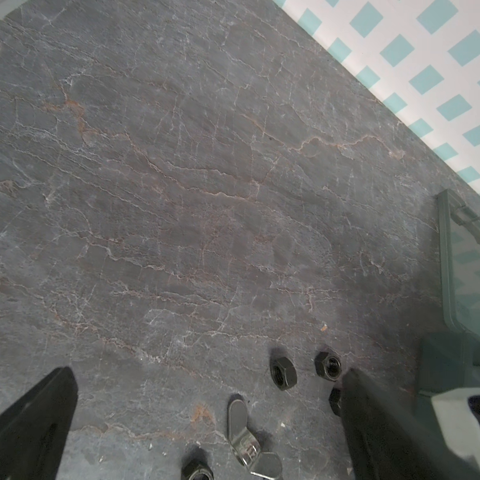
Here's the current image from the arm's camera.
Is the gripper going to be short of the black nut @ (283, 371) even after moving 3.8 centimeters in the direction it points?
Yes
If you want to line up with the black nut @ (283, 371), is it a left or a right move?
Right
